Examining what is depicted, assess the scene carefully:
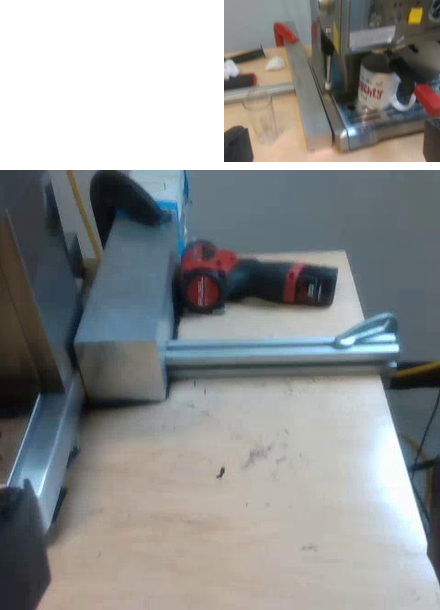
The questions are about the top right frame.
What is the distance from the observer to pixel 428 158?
115 mm

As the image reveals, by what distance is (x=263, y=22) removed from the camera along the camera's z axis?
86.7cm

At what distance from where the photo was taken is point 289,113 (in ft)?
1.760

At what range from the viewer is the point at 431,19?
338mm

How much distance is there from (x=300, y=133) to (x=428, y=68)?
0.331 meters

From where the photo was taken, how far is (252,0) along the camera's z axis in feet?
2.669

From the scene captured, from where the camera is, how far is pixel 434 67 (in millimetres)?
554

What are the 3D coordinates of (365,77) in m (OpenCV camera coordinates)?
(0.064, -0.006, 0.437)

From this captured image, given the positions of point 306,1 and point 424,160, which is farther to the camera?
point 306,1

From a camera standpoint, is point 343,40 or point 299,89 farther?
point 299,89

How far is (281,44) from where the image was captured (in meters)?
0.787

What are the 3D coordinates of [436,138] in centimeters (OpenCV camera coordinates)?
(4.7, 2.6, 10.5)

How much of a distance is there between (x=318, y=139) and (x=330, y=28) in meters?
0.210

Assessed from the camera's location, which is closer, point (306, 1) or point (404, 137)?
point (404, 137)

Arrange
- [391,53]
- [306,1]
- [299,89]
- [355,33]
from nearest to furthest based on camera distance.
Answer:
1. [355,33]
2. [391,53]
3. [299,89]
4. [306,1]

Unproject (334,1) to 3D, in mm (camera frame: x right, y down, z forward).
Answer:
(4, -108, 315)

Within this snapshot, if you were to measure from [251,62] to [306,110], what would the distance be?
0.324m

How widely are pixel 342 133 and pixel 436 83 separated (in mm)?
268

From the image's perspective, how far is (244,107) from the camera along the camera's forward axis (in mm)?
407

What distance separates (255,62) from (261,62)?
0.78 inches

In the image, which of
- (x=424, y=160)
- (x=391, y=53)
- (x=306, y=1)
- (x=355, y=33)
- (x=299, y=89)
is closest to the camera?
(x=355, y=33)

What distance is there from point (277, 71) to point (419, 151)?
428 millimetres

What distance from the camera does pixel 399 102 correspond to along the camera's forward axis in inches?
18.17
